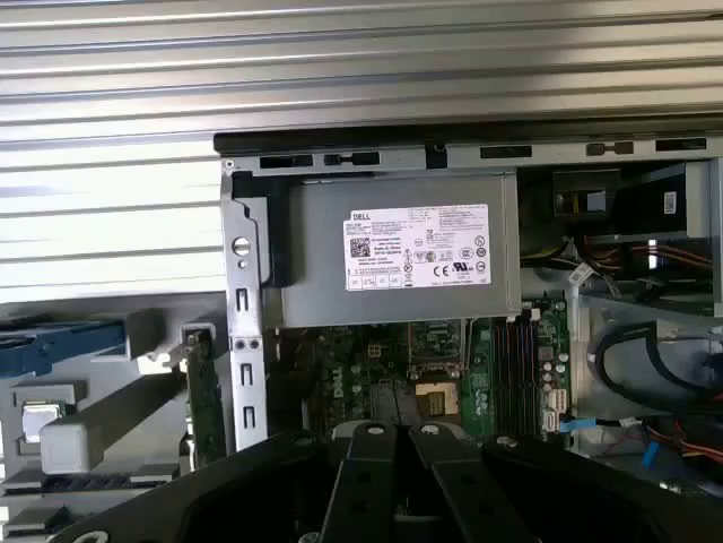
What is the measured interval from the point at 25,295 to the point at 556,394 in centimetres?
47.2

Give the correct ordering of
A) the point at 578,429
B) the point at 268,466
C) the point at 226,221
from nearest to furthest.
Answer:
1. the point at 268,466
2. the point at 226,221
3. the point at 578,429

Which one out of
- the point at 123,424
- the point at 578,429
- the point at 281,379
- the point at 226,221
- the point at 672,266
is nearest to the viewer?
the point at 226,221

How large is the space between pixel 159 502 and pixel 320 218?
0.17 meters

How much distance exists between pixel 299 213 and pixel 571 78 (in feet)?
0.97

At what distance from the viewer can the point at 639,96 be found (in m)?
0.39

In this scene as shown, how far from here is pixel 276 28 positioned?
38.1cm

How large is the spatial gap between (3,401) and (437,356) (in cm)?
38.2

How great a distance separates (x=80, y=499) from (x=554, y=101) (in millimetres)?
547

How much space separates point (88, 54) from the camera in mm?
382

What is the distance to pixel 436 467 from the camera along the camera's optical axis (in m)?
0.10

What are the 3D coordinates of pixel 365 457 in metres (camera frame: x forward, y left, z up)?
(0.102, -0.001, -0.041)

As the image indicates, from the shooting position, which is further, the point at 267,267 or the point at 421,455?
the point at 267,267

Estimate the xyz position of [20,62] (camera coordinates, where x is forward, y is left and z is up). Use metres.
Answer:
(0.382, 0.295, 0.185)

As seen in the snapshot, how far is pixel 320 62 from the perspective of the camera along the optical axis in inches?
15.10

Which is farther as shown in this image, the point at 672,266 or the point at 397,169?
the point at 672,266

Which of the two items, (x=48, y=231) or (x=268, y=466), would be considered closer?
(x=268, y=466)

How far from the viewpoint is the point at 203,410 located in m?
0.34

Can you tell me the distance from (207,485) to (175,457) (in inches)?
13.76

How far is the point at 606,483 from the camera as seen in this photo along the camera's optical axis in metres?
0.09

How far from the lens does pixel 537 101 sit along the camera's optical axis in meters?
0.39

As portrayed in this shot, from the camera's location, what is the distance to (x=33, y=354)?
0.846 ft

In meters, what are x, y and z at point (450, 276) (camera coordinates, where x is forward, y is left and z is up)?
(0.240, -0.047, 0.000)
